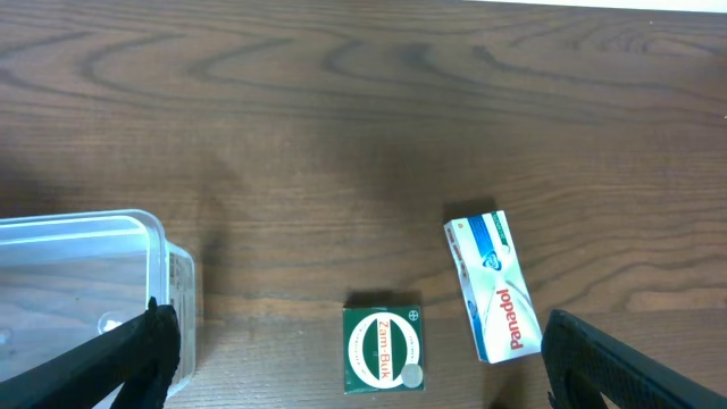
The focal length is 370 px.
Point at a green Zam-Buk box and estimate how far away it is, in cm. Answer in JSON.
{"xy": [382, 330], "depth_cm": 29.0}
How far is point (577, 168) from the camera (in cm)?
37.6
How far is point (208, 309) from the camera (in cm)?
30.7
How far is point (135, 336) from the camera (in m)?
0.078
